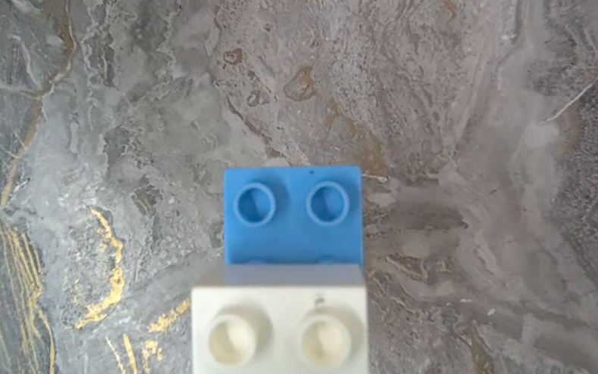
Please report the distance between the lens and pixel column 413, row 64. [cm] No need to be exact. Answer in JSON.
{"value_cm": 23}
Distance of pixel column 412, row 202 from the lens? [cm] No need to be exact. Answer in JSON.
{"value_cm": 23}
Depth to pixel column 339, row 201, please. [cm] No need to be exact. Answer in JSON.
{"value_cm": 11}
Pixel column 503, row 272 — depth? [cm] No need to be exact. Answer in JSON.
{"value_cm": 23}
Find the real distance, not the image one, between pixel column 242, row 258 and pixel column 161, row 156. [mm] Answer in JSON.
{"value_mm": 137}
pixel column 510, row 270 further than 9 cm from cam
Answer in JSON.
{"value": true}
